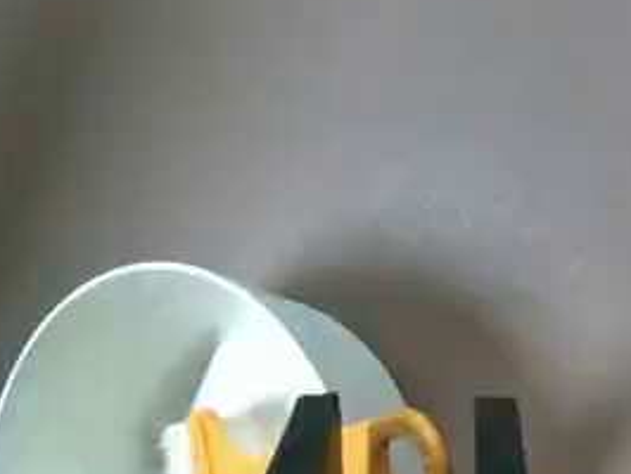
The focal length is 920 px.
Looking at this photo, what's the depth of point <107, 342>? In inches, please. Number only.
9.7
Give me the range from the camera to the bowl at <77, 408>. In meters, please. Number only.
0.255
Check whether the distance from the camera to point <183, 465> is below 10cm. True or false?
false
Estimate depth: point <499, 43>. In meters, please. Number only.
0.219
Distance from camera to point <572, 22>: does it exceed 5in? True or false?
true
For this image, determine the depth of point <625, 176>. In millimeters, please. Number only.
199
